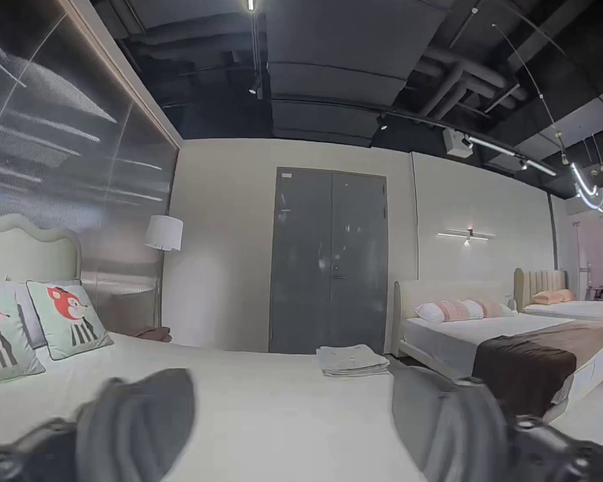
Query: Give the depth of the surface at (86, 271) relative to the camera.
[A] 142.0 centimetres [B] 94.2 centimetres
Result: A
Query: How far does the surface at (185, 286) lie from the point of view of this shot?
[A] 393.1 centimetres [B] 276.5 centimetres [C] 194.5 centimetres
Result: B
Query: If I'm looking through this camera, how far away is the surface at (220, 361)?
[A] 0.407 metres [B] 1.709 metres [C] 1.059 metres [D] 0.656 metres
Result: C
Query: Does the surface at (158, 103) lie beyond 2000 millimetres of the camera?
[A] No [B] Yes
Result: B
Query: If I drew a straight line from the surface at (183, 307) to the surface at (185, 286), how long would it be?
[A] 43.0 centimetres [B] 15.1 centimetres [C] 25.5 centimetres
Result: C
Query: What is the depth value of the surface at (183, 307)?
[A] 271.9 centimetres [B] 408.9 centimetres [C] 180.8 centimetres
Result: A
